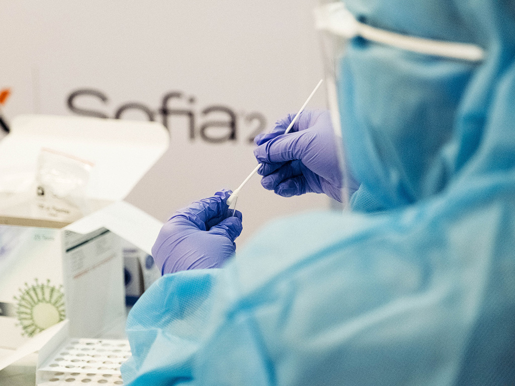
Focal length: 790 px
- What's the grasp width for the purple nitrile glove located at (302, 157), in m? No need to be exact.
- Something like 0.10 meters.
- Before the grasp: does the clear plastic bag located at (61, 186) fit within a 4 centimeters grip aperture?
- No
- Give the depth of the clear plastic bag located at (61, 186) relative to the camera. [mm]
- Roughly 789 millimeters.
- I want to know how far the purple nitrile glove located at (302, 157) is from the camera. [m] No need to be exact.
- Maybe 0.77 meters.
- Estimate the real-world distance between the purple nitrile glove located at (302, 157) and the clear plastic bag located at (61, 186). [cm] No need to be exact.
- The distance is about 24 centimeters.
